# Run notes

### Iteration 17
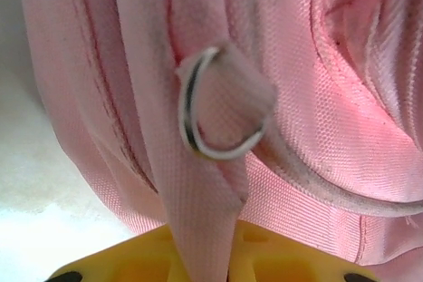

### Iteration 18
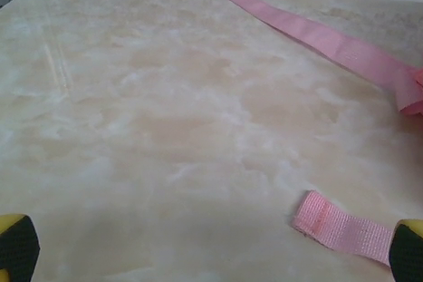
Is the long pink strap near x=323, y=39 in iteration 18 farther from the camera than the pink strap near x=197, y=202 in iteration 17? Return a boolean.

True

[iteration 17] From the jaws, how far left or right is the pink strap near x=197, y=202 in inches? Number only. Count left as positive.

+0.1

